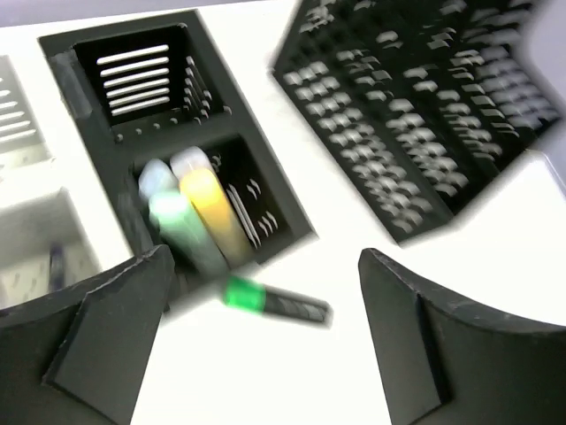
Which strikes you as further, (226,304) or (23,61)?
(226,304)

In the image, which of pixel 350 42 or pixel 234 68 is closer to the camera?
pixel 350 42

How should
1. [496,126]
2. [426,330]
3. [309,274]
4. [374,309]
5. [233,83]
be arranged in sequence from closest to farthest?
[426,330] → [374,309] → [233,83] → [309,274] → [496,126]

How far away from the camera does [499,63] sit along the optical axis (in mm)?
432

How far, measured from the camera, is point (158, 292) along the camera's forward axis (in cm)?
13.6

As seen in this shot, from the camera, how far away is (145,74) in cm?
26.6

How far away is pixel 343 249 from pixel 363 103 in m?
0.15

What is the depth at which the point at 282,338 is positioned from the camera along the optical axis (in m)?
0.33

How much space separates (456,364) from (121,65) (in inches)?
10.58

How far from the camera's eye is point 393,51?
0.900 ft

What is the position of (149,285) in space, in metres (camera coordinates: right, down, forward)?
(-0.046, 0.025, 0.126)

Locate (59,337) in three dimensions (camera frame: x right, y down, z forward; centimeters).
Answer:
(-4.7, 2.7, 7.5)

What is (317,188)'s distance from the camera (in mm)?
386

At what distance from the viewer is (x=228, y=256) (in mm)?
251

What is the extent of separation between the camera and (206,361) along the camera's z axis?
30.3cm

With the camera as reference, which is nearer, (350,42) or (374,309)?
(374,309)

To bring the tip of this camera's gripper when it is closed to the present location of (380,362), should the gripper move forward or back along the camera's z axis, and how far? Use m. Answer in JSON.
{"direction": "back", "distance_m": 0.030}

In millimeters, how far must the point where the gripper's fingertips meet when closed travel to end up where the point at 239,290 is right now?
174

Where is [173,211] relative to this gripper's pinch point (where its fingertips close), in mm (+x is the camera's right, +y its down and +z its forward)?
(-53, -19, 49)

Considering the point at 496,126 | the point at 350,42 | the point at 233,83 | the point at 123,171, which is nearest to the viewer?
the point at 123,171

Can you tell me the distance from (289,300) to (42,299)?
0.26m

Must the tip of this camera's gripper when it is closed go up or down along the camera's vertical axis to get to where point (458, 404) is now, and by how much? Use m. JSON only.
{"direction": "down", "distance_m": 0.022}

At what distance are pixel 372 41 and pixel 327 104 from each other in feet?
0.29

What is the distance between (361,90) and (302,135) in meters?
0.10

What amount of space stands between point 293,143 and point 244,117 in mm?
166

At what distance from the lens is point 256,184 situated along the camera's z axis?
23.9 cm

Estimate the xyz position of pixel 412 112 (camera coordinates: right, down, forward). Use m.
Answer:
(0.116, -0.089, 0.295)
